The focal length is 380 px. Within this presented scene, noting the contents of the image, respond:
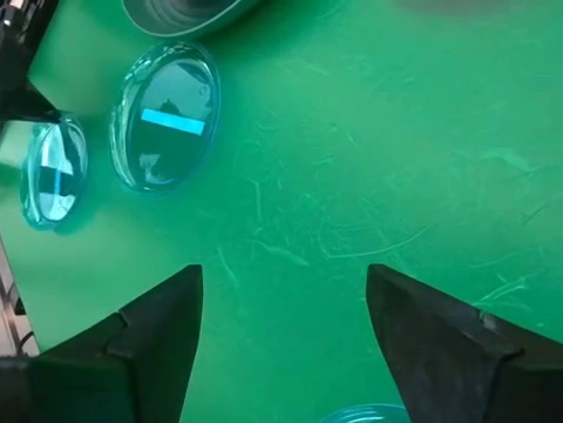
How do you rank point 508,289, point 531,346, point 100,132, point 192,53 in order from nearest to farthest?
point 531,346
point 508,289
point 192,53
point 100,132

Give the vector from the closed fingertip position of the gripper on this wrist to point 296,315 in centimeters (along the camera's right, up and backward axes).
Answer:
(1.0, -5.5, -16.2)

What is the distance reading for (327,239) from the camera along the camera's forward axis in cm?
26.7

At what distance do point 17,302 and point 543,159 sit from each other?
1.957ft

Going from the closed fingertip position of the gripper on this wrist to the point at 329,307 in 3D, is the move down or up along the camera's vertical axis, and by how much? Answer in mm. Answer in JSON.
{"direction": "down", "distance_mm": 45}

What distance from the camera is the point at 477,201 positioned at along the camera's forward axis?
0.734 feet

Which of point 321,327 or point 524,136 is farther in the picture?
point 321,327

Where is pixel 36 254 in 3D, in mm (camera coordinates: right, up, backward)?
(-321, -56, -467)

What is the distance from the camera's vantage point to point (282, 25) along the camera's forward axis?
31.1 cm

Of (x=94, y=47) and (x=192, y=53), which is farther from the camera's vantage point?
(x=94, y=47)

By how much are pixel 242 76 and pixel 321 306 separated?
201 mm

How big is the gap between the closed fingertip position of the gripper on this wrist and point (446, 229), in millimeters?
154

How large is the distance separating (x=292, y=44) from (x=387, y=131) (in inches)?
4.38

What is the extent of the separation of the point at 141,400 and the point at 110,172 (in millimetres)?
393

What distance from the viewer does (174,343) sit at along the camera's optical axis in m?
0.076

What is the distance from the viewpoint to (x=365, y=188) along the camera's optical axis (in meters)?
0.258

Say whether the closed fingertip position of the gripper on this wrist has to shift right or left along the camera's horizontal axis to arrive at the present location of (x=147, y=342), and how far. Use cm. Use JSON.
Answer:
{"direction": "left", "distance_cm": 2.3}

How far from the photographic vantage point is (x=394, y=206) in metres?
0.246

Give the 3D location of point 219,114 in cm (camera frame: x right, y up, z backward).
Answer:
(-5.5, 8.6, -33.3)

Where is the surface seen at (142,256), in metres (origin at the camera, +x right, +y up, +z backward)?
(-0.137, -0.045, -0.363)

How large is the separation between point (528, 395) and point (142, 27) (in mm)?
392

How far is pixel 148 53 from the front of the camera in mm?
386

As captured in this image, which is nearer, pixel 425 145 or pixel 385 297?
pixel 385 297

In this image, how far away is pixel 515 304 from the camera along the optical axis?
0.208 metres

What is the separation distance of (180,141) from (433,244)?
0.239 metres

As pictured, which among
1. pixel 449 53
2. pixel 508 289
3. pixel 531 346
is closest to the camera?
pixel 531 346

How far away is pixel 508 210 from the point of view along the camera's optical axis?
8.50 inches
